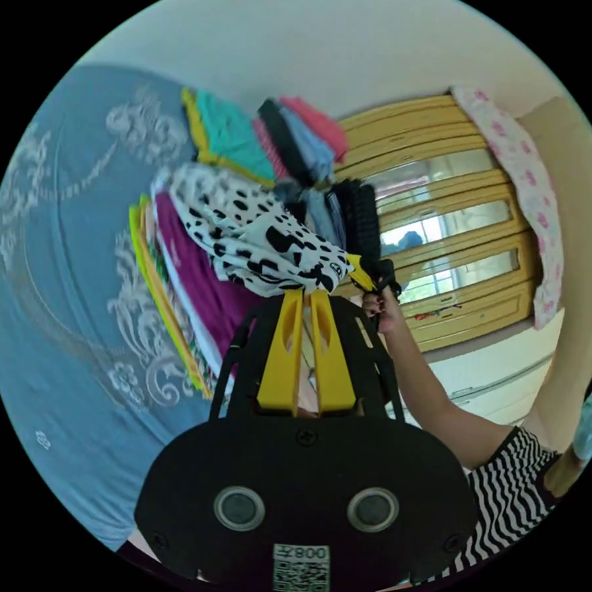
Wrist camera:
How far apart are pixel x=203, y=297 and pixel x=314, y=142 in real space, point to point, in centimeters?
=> It comes to 73.3 cm.
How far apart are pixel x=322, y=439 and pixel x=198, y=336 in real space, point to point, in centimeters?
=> It comes to 28.7 cm.
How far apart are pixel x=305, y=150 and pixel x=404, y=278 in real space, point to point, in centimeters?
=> It comes to 105.5 cm.
